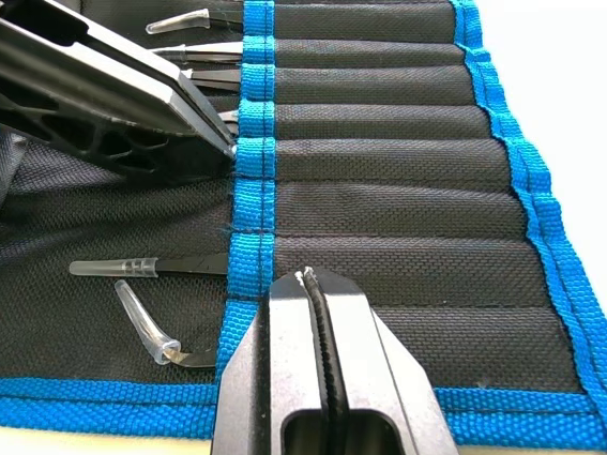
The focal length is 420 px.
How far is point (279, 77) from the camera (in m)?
0.149
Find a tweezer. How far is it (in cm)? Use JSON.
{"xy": [198, 264], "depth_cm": 11.4}
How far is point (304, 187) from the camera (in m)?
0.125
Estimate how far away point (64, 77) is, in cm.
9.9
